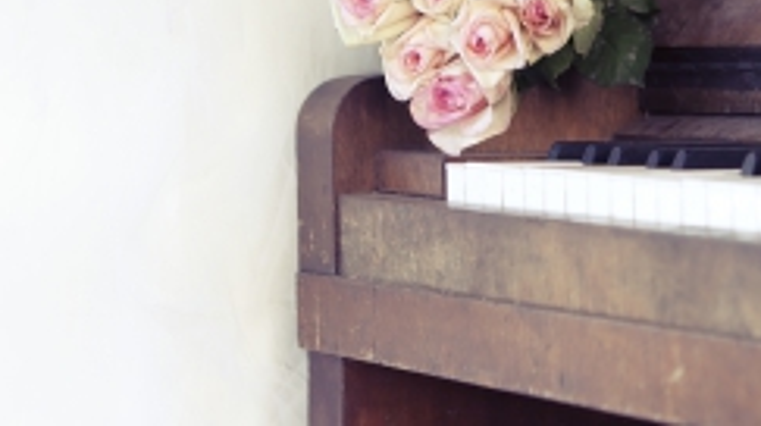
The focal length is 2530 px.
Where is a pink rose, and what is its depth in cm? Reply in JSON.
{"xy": [461, 108], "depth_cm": 166.7}
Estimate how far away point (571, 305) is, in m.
1.502
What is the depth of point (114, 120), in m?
1.668
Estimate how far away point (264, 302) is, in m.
1.721
